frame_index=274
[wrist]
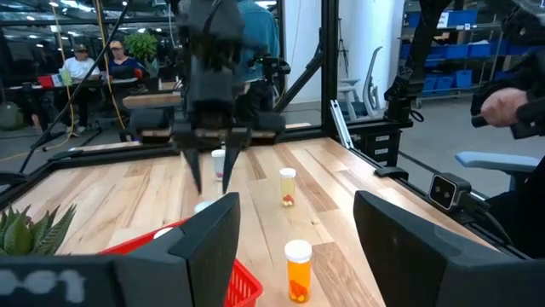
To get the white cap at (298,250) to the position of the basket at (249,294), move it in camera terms 4.6 centimeters to the left, 2.8 centimeters down and 3.3 centimeters back.
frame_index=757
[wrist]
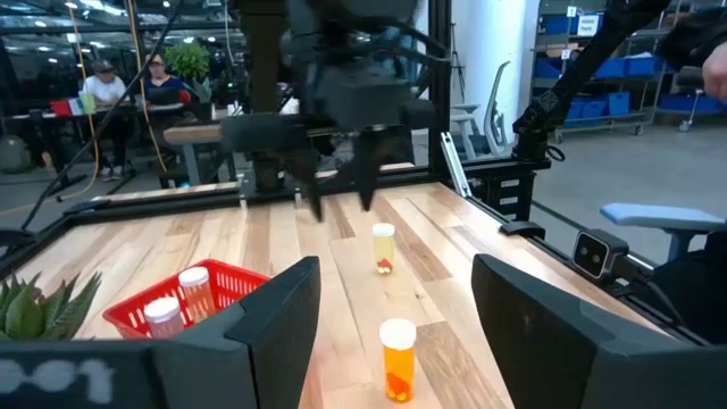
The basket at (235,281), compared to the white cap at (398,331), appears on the left side in the image.
